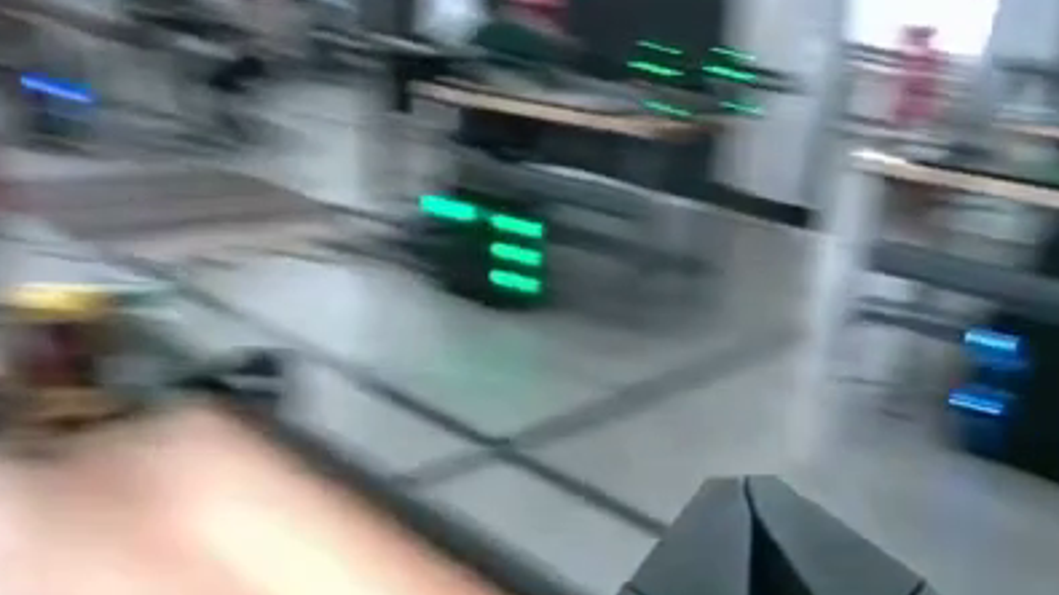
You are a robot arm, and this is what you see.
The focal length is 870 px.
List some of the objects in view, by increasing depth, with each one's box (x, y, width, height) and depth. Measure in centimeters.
- yellow and brown jar: [5, 284, 113, 148], 64.5 cm
- wooden desk: [413, 80, 297, 62], 359.3 cm
- black computer tower: [421, 182, 129, 126], 378.7 cm

